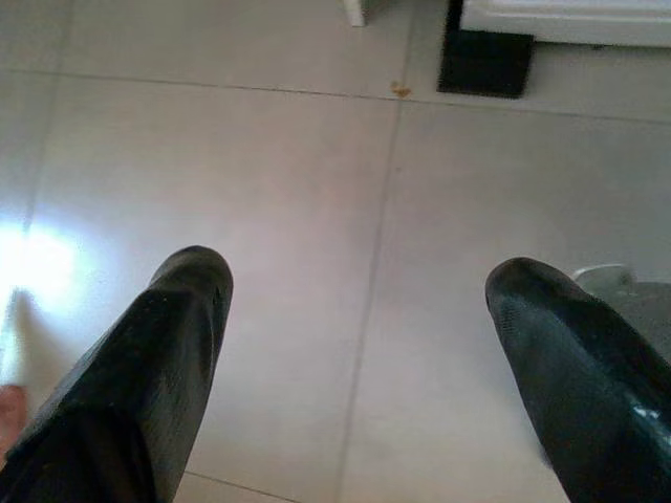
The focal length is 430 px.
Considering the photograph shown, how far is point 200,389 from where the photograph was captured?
3.09 inches

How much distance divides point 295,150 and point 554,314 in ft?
1.717

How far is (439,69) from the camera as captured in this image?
0.545m

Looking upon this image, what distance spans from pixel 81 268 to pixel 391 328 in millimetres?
461

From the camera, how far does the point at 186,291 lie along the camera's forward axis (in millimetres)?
75

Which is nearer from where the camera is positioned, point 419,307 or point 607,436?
point 607,436

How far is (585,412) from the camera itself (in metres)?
0.066

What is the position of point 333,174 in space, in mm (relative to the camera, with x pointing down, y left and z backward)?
(-97, 8, -558)

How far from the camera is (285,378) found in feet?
1.832

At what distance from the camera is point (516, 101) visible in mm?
527

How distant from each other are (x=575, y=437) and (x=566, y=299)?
0.023 meters

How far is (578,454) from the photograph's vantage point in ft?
0.228

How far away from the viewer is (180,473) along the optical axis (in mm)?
71

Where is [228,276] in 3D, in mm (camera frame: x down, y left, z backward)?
(6, 26, -98)

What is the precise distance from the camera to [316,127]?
0.566 meters

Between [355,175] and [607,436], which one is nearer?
[607,436]

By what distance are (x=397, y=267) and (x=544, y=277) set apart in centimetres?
45.4

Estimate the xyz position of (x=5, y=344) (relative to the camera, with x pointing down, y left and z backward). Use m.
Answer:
(0.146, 0.507, -0.641)

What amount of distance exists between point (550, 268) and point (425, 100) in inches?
19.69

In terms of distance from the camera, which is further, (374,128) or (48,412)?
(374,128)

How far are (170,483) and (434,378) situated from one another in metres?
0.492
